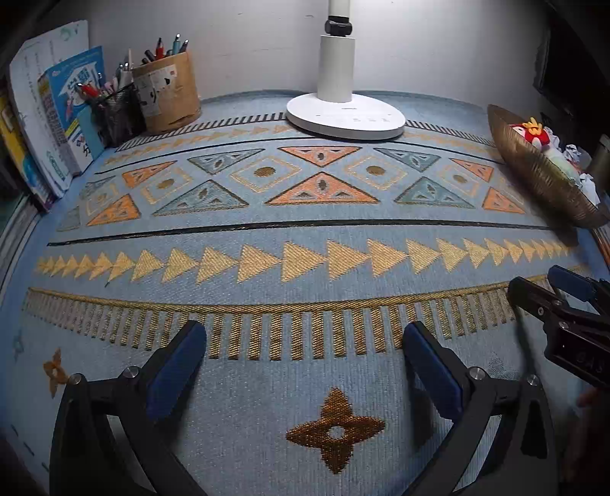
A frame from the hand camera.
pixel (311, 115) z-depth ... 23.6 centimetres
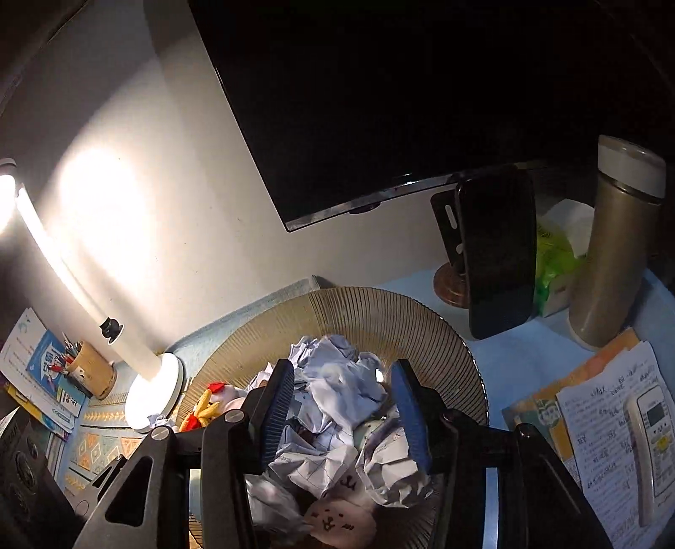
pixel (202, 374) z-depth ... 24.0 centimetres
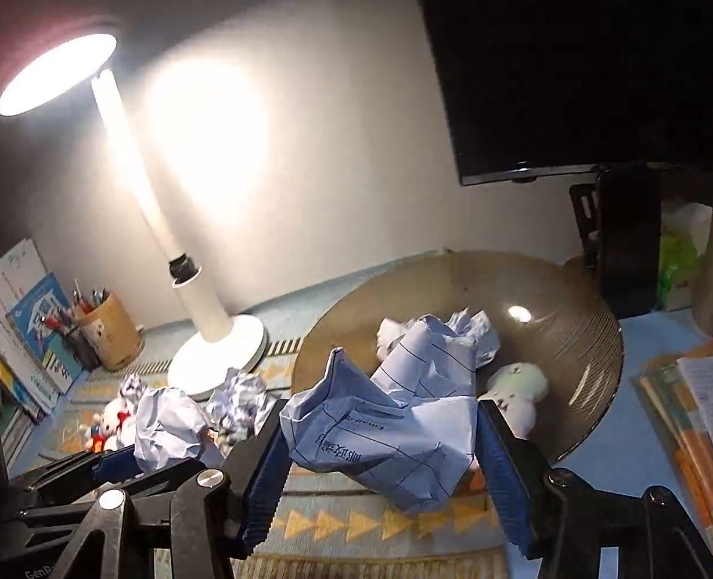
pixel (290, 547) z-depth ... 22.1 centimetres
